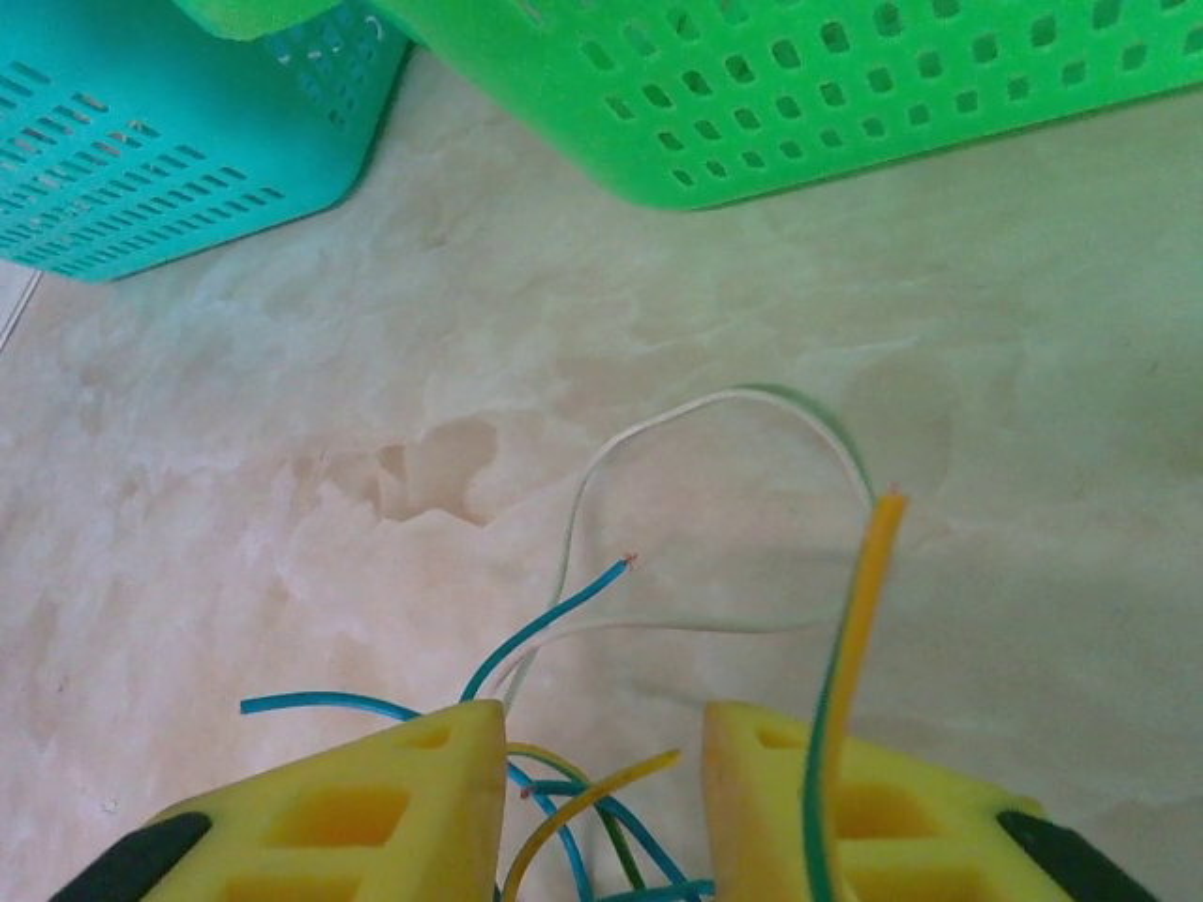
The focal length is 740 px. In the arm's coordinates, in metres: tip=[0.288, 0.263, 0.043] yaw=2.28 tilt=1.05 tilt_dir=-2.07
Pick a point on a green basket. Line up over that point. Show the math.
Green basket: pixel (690, 102)
Where the gripper would land: (715, 760)
Offset right in the image ≈ 0.022 m (measured in the arm's xy plane; from this camera angle, the point appears left of the landing spot)
Offset up in the image ≈ 0.098 m
Image right, in the arm's axes = (cos(yaw), sin(yaw)) = (cos(2.28), sin(2.28)) = (-0.651, 0.759)
Image up, in the arm's axes = (-sin(yaw), cos(yaw)) = (-0.759, -0.651)
Move = offset right * image right + offset up * image up = 0.022 * (-0.651, 0.759) + 0.098 * (-0.759, -0.651) = (-0.089, -0.047) m
New position = tip + move = (0.288, 0.263) + (-0.089, -0.047) = (0.199, 0.216) m
Length of the move = sqrt((-0.089)^2 + (-0.047)^2) = 0.101 m
Lined up already (within 0.02 m)? 0.101 >= 0.02, so no
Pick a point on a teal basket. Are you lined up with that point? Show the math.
Teal basket: pixel (160, 141)
Where the gripper would land: (715, 760)
Offset right in the image ≈ -0.133 m
Offset up in the image ≈ 0.171 m
Image right, in the arm's axes = (cos(yaw), sin(yaw)) = (cos(2.28), sin(2.28)) = (-0.651, 0.759)
Image up, in the arm's axes = (-sin(yaw), cos(yaw)) = (-0.759, -0.651)
Move = offset right * image right + offset up * image up = -0.133 * (-0.651, 0.759) + 0.171 * (-0.759, -0.651) = (-0.043, -0.212) m
New position = tip + move = (0.288, 0.263) + (-0.043, -0.212) = (0.245, 0.051) m
Length of the move = sqrt((-0.043)^2 + (-0.212)^2) = 0.216 m
Lined up (within 0.02 m)? 0.216 >= 0.02, so no
